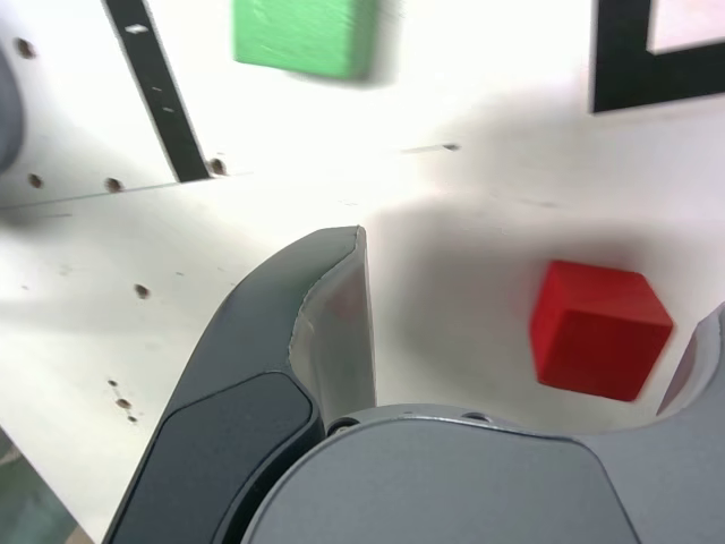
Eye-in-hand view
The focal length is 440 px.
The camera sees the red cube at (595, 341) at a depth of 16.9 cm.
Of the green cube at (303, 34) and the point at (240, 71), the more remote from the camera is the point at (240, 71).
The point at (621, 75) has a depth from the camera of 15.9 cm.
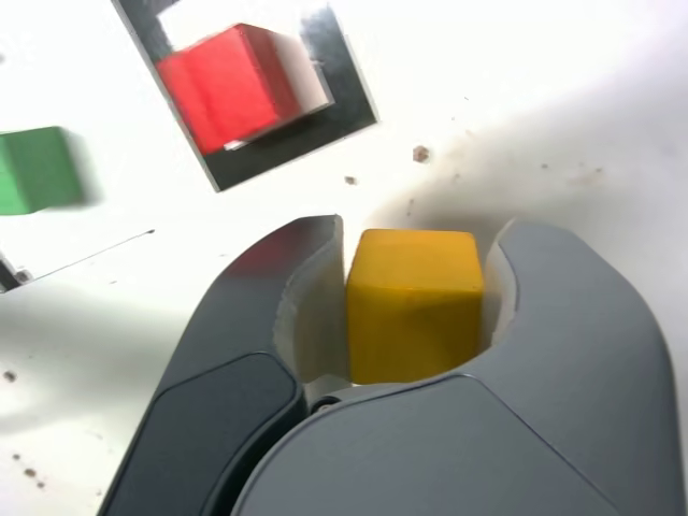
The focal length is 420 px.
The camera sees the point at (541, 112) at a depth of 19.4 cm.
Of the point at (172, 415) and the red cube at (232, 86), the more remote from the camera is the red cube at (232, 86).
The point at (213, 172) has a depth from the camera of 23.2 cm.
